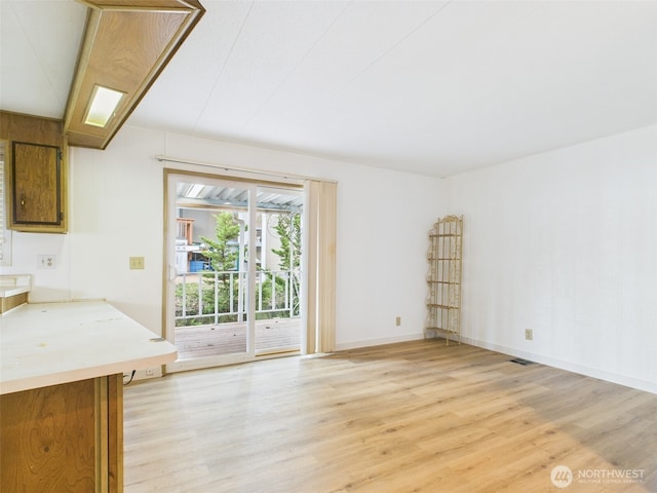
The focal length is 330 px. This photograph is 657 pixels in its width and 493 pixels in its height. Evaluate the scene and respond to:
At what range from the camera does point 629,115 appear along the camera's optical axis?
2.77 meters

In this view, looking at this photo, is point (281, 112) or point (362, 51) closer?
point (362, 51)

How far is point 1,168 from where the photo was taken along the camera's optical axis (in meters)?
2.50

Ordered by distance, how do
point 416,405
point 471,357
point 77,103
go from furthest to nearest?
point 471,357, point 416,405, point 77,103

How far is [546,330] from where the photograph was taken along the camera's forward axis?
3.71 metres

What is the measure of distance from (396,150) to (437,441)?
9.22ft

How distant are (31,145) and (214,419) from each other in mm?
2410

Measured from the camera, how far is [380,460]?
1926mm

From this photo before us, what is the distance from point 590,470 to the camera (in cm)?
185

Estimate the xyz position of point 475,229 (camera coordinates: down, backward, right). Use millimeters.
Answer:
(-229, -4516, 1996)

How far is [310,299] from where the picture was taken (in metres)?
3.89

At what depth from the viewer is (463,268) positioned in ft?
15.3

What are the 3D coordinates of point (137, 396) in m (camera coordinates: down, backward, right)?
(1.22, -2.70, -1.55)

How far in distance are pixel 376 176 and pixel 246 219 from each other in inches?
72.2

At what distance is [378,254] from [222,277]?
2.03m

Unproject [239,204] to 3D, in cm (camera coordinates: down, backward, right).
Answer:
(-46, -371, -99)

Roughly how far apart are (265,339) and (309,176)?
228 centimetres

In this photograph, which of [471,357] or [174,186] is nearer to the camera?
[174,186]

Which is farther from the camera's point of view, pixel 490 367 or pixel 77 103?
pixel 490 367

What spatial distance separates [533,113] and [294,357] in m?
3.31

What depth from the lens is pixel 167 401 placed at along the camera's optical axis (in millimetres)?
2646

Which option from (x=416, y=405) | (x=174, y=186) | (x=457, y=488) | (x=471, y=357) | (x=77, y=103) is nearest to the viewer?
(x=457, y=488)

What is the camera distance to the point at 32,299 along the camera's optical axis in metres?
2.62
